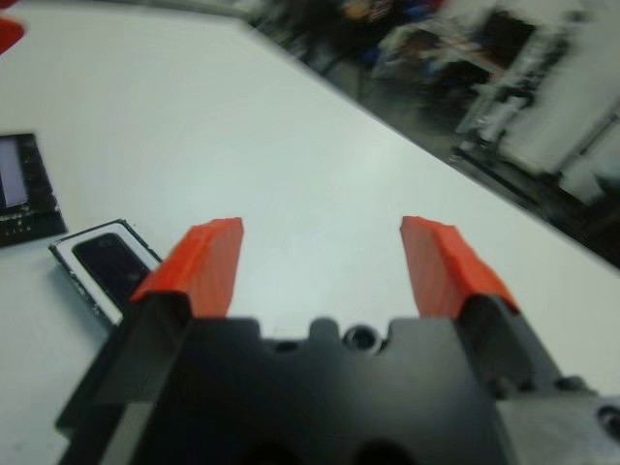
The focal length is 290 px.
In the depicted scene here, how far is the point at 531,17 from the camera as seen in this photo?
8.329 feet

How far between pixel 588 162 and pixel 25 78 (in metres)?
3.669

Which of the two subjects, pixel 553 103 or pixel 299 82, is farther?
pixel 553 103

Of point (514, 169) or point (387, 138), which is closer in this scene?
point (387, 138)

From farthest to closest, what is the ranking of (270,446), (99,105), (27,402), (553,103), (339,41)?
(553,103) → (339,41) → (99,105) → (27,402) → (270,446)

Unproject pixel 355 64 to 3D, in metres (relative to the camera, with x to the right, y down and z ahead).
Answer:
(0.284, -1.486, 2.299)

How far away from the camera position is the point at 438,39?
2767 millimetres

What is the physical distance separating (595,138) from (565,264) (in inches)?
120.80

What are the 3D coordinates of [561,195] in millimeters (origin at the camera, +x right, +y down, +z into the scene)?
(2316, -532, 2740)

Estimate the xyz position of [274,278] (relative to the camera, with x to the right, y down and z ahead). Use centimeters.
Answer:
(-3.9, 2.4, 25.4)

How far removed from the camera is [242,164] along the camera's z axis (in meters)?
0.352

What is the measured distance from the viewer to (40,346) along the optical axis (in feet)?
0.547

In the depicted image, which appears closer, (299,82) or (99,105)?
(99,105)

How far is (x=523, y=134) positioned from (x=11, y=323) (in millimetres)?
3673

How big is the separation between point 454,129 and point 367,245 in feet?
10.487

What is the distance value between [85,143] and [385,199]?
0.349 meters

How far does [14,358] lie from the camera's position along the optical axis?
0.519 ft

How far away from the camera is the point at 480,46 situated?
8.468 ft

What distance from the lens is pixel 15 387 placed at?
0.150 meters

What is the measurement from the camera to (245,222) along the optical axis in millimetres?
289

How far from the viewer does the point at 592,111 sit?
8.081ft

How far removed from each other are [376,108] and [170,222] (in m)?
2.780

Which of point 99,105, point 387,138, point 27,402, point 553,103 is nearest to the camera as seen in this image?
point 27,402
